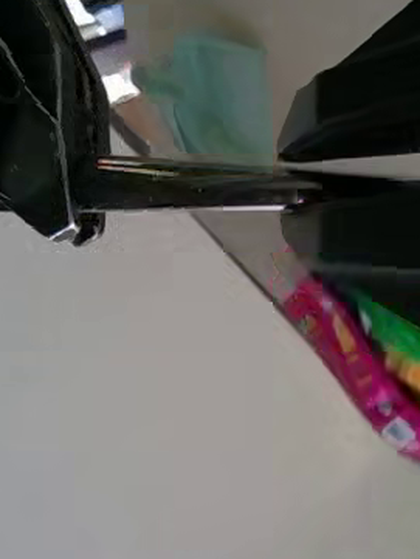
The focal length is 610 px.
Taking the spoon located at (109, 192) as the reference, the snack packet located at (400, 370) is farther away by 0.41 m.
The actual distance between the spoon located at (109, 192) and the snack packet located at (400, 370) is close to 0.45 m.
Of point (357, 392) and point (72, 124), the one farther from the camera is point (357, 392).
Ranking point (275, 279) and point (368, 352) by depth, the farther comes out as point (275, 279).
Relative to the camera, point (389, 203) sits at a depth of 0.07 m.
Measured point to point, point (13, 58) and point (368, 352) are 0.47 m apart.
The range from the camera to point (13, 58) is 0.09 m.
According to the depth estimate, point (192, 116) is 0.66 m from the camera.
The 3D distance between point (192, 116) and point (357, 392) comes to 0.34 m.
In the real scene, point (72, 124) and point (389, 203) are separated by 0.05 m, point to point.
